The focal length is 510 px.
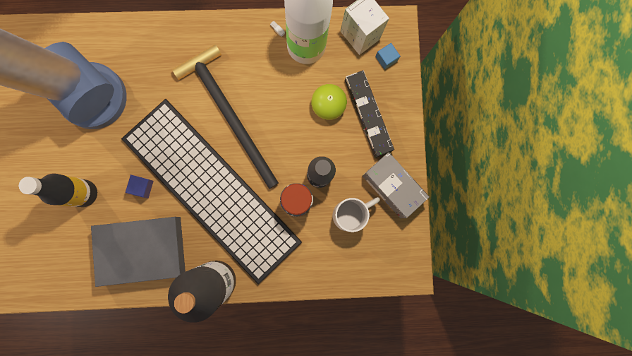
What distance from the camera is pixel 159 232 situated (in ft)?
3.471

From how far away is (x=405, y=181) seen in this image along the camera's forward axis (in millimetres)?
1070

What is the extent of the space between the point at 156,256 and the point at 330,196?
38.6 centimetres

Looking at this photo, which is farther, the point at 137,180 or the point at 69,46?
the point at 137,180

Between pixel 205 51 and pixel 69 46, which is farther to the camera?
pixel 205 51

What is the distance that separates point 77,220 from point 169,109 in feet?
1.019

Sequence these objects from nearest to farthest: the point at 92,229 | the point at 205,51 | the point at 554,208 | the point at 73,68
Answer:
1. the point at 554,208
2. the point at 73,68
3. the point at 92,229
4. the point at 205,51

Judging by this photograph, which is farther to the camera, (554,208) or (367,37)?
(367,37)

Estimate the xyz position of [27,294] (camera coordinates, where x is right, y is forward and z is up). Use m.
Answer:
(-0.613, 1.088, -0.248)

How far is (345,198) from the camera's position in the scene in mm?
1131

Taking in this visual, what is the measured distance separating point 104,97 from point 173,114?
0.484 feet

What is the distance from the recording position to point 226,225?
1.099 m

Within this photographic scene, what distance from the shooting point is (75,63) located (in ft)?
3.208

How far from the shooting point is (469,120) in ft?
3.982

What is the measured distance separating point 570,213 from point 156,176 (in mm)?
803

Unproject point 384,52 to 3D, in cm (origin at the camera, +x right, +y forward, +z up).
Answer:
(15.0, 112.5, 27.5)

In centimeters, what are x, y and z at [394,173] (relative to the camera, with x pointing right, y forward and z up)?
(16.4, 107.0, 1.0)

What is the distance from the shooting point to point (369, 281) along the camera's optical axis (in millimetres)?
1117

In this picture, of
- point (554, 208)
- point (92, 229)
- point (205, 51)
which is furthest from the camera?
point (205, 51)

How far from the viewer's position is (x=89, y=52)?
3.735ft

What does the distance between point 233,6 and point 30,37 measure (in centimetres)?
81.3

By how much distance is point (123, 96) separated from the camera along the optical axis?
1.110 m

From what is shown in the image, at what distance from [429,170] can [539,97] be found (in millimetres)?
730
